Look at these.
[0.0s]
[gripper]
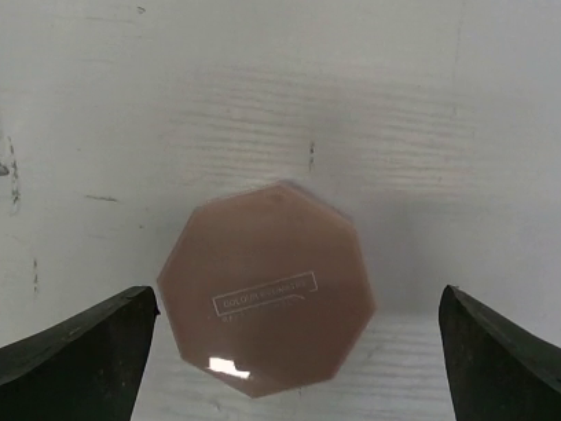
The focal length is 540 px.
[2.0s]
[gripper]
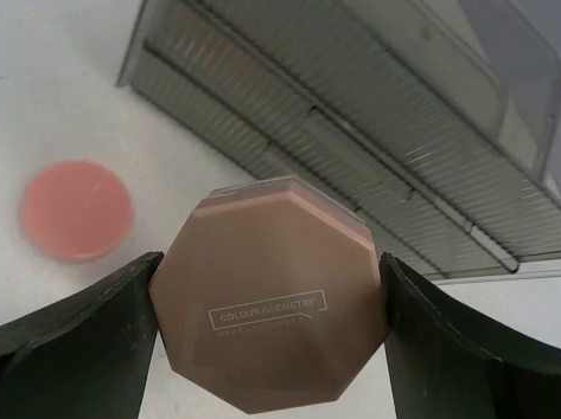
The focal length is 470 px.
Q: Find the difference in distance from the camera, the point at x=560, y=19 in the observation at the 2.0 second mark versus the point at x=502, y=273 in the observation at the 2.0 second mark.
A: Approximately 1.7 inches.
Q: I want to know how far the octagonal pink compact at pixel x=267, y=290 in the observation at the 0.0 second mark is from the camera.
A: It's 6.3 inches away.
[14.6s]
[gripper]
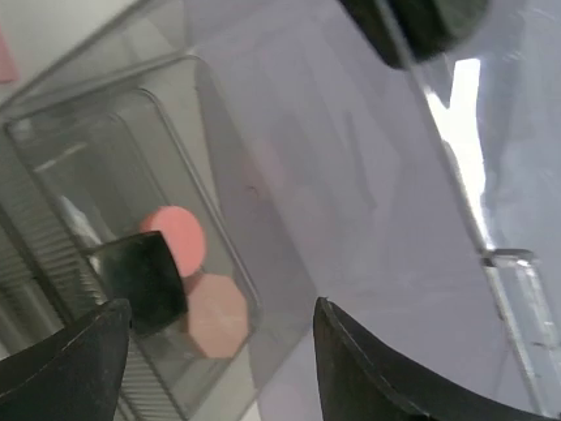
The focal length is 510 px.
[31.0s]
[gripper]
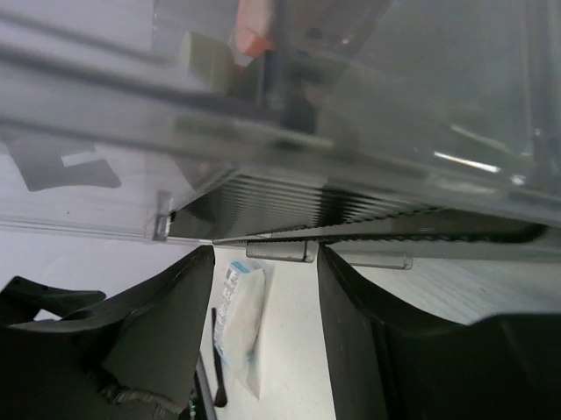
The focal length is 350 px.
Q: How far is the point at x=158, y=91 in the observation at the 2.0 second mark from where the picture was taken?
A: It's about 11.3 inches away.
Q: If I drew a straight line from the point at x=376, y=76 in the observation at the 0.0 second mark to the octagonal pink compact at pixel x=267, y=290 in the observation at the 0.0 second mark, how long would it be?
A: roughly 3.1 inches
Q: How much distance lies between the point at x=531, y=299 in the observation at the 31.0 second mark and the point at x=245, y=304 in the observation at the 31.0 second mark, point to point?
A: Straight line: 12.4 inches.
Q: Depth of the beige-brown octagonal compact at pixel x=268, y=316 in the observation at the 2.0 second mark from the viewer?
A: 5.0 inches.
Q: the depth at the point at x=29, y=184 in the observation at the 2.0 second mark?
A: I'd say 10.1 inches.
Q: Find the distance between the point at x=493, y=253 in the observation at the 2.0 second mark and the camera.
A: Looks like 10.0 inches.
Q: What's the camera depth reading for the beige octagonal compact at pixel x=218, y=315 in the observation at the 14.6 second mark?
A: It's 15.0 inches away.
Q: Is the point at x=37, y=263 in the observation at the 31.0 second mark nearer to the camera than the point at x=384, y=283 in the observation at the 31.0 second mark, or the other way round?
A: The point at x=384, y=283 in the observation at the 31.0 second mark, it seems.
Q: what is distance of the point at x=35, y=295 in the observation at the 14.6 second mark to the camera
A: 12.5 inches.
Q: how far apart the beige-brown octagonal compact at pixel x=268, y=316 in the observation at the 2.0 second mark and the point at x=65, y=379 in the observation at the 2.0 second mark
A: Around 2.2 inches, point to point.
